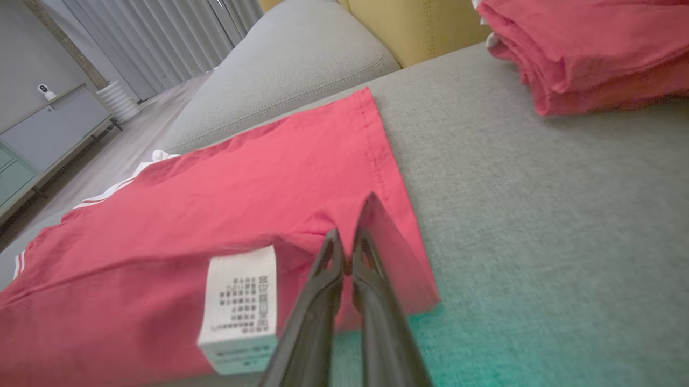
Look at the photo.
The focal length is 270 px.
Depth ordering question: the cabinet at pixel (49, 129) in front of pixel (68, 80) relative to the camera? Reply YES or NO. YES.
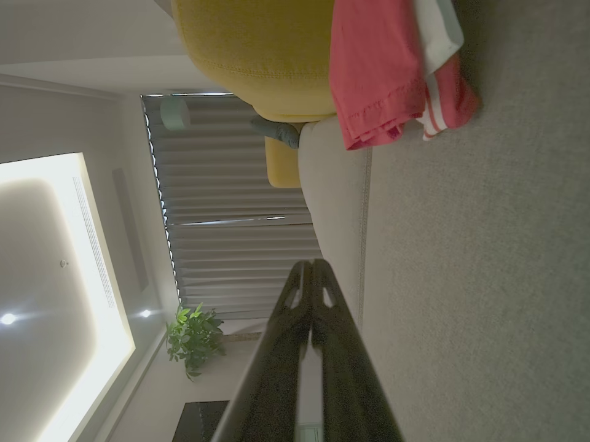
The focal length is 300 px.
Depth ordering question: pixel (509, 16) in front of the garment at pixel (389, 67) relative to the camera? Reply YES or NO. YES.
